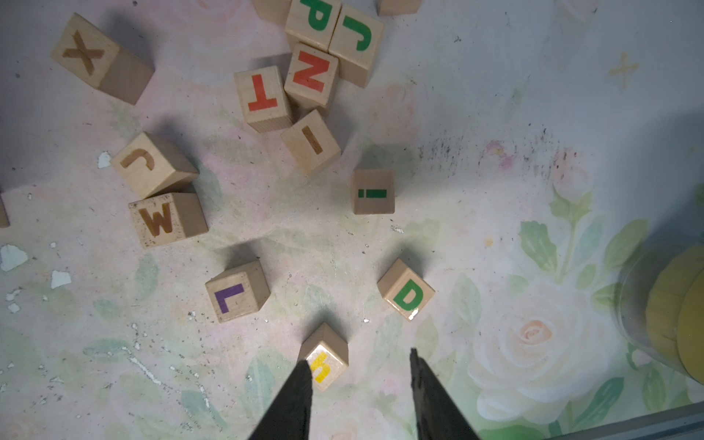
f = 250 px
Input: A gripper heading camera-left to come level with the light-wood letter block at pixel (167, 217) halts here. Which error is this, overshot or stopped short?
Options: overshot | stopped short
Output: stopped short
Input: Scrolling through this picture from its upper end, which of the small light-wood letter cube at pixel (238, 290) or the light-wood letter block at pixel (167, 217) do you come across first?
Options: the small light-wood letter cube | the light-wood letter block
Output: the light-wood letter block
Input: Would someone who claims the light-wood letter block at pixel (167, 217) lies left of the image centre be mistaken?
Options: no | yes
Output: no
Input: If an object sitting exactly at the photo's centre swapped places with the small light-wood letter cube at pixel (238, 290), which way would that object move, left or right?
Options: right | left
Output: left
